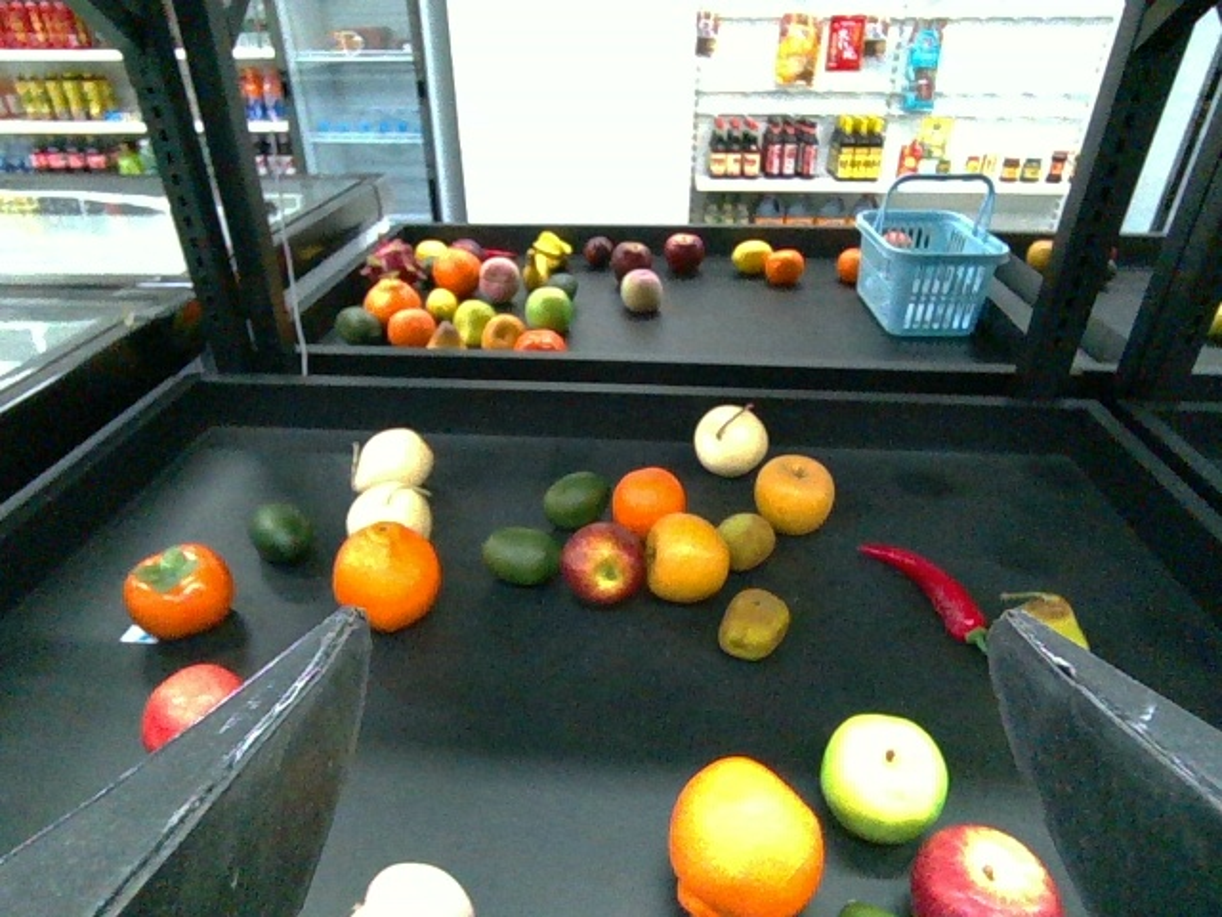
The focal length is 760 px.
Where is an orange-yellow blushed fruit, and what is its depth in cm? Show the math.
Pixel: (795, 488)
Opposite edges: (755, 494), (833, 494)
Size in the image = 833 - 755 = 78 px
Physical size: about 8.6 cm
Depth = focal length * physical size / size in the image = 760 * 8.6 / 78 = 83.8 cm
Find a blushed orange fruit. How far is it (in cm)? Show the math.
Pixel: (745, 831)
Opposite edges: (669, 836), (821, 836)
Size in the image = 821 - 669 = 152 px
Physical size: about 9.5 cm
Depth = focal length * physical size / size in the image = 760 * 9.5 / 152 = 47.5 cm
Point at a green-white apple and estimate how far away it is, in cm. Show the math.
Pixel: (884, 778)
Opposite edges: (884, 715), (884, 843)
Size in the image = 843 - 715 = 128 px
Physical size: about 8.4 cm
Depth = focal length * physical size / size in the image = 760 * 8.4 / 128 = 49.9 cm
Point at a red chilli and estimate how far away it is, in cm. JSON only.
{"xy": [965, 621], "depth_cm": 70.7}
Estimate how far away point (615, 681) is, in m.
0.671
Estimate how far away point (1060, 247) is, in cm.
92.2
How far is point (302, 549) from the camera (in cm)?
79.9
